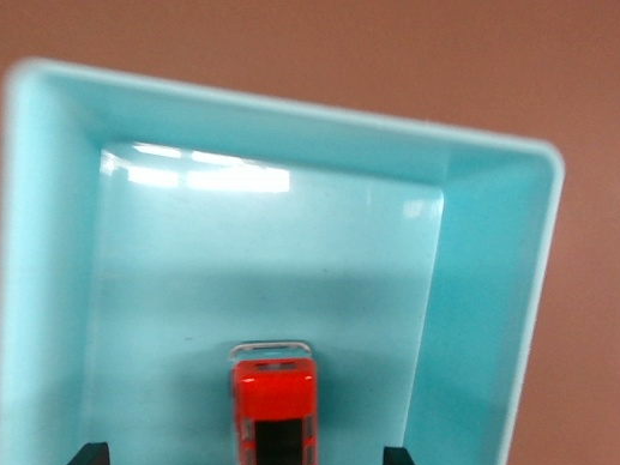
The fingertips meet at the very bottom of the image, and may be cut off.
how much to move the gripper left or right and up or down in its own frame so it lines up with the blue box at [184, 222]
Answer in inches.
Left by 2.0in, up by 3.4in
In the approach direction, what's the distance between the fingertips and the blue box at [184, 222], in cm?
About 14.3cm
